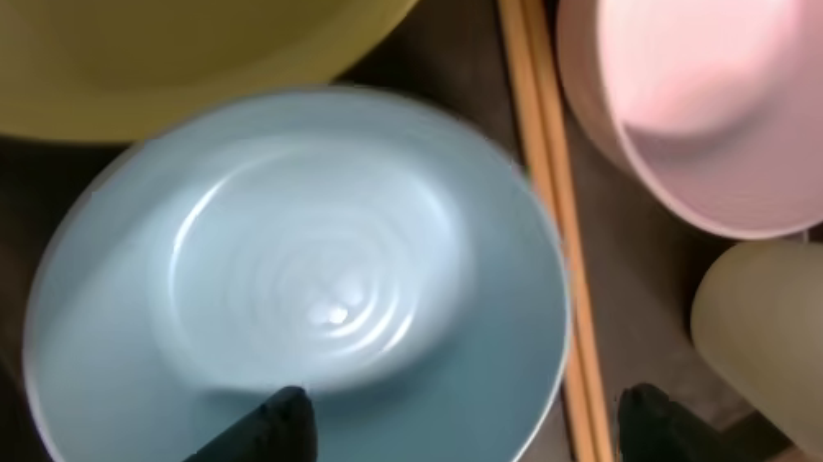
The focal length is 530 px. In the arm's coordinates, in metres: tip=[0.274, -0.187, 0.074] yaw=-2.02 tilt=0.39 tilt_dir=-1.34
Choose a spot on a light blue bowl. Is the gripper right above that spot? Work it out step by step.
Light blue bowl: at (297, 290)
Going straight down, the gripper lands at: (383, 278)
Gap right in the picture: about -0.027 m
Gap up in the picture: about -0.002 m
Picture right, in the arm's axes = (cos(yaw), sin(yaw)) = (cos(-2.02), sin(-2.02)) = (-0.434, -0.901)
Picture up, in the arm's axes = (-sin(yaw), cos(yaw)) = (0.901, -0.434)
Move = gap right * picture right + gap up * picture up = -0.027 * (-0.434, -0.901) + (-0.002) * (0.901, -0.434) = (0.010, 0.025) m
New position = tip + move = (0.274, -0.187) + (0.010, 0.025) = (0.284, -0.162) m
Distance to move = sqrt(0.010^2 + 0.025^2) = 0.027 m
Lined up (within 0.02 m)? 0.027 >= 0.02, so no
